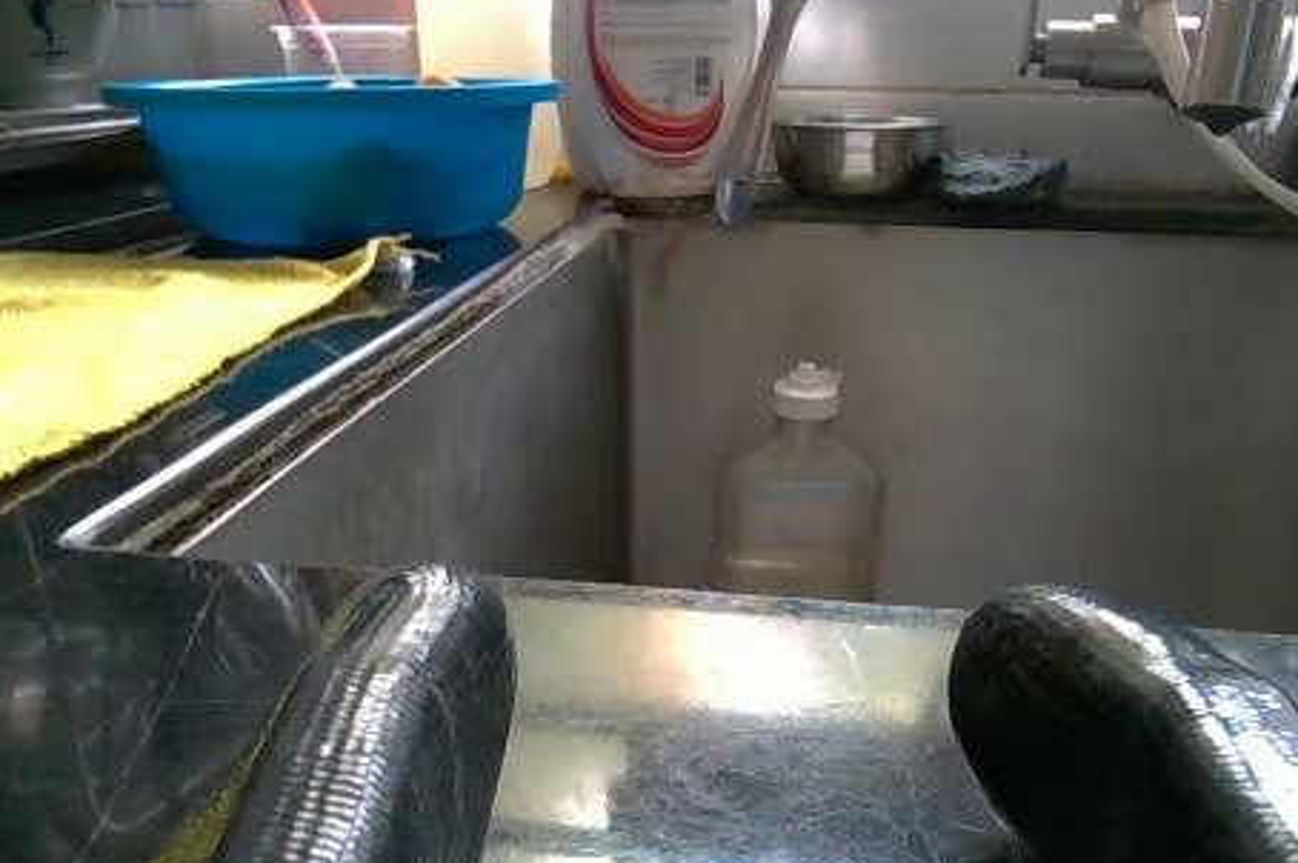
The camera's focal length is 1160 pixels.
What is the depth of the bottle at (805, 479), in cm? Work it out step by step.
Physical size: about 7.2 cm
Edge pixels: (723, 475), (877, 484)
Size in pixels = sqrt((877 - 723)^2 + (484 - 475)^2) = 154 px
Distance from the camera = focal length * physical size / size in pixels = 1160 * 7.2 / 154 = 54.2 cm
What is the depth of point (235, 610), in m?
0.160
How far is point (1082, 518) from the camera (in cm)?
57.9
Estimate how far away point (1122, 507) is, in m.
0.573
